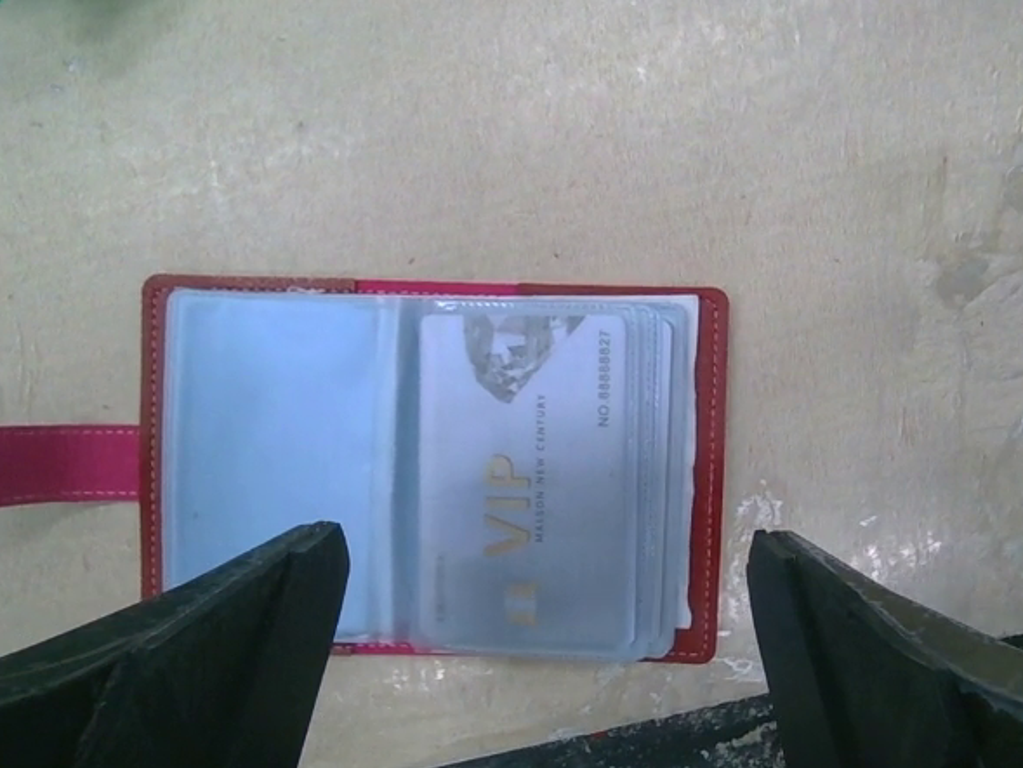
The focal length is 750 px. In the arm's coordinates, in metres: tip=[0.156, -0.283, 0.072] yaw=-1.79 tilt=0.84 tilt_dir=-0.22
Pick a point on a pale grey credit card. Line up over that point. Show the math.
Pale grey credit card: at (528, 555)
Where the gripper would land: (550, 517)
Offset right in the image ≈ -0.006 m
Offset up in the image ≈ -0.011 m
Image right, in the arm's axes = (cos(yaw), sin(yaw)) = (cos(-1.79), sin(-1.79)) = (-0.217, -0.976)
Image up, in the arm's axes = (-sin(yaw), cos(yaw)) = (0.976, -0.217)
Move = offset right × image right + offset up × image up = -0.006 × (-0.217, -0.976) + (-0.011) × (0.976, -0.217) = (-0.009, 0.008) m
Goal = tip + move = (0.156, -0.283) + (-0.009, 0.008) = (0.147, -0.275) m
Distance to move = √((-0.009)² + 0.008²) = 0.012 m
Lined up before the move (within 0.02 m)? 0.012 < 0.02, so yes
